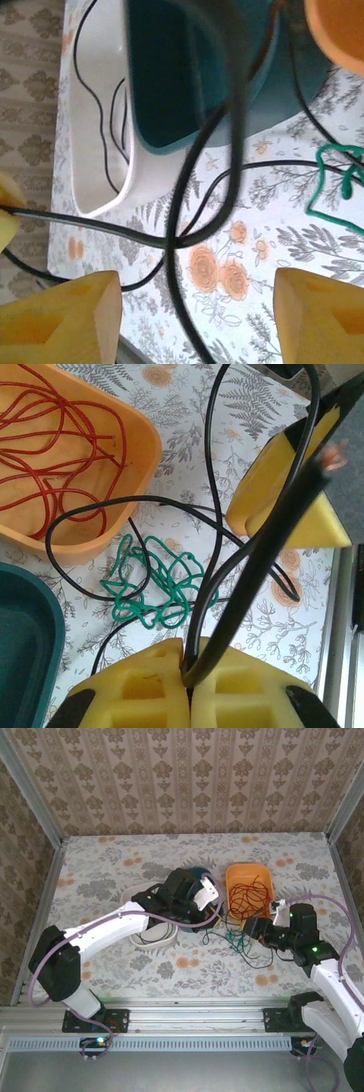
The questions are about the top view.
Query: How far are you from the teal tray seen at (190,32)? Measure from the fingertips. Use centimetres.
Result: 30.1 centimetres from the fingertips.
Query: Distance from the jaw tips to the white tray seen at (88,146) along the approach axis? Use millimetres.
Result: Roughly 343 millimetres ahead of the tips.
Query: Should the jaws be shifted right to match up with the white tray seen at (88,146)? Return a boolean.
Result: false
